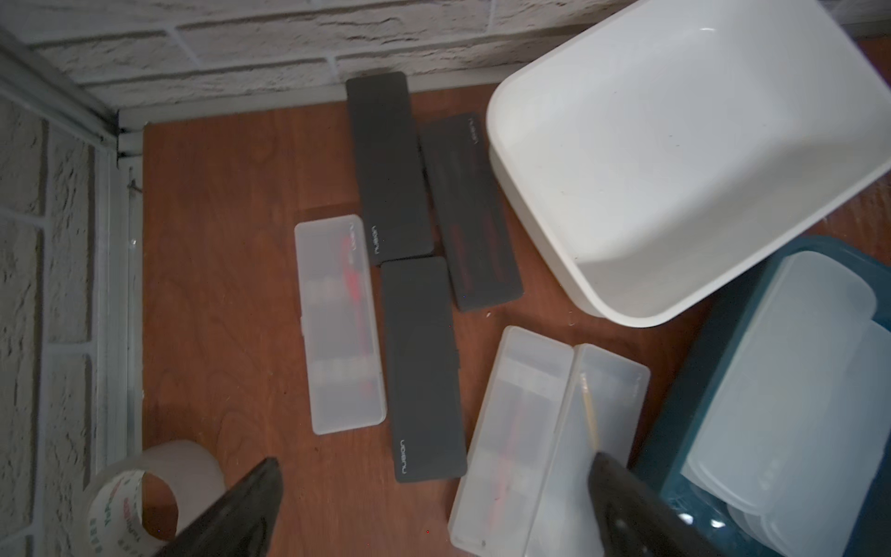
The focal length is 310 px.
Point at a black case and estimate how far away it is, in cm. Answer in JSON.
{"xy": [419, 333], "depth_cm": 30.8}
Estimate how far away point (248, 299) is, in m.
0.33
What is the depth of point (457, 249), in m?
0.33
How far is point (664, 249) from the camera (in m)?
0.34
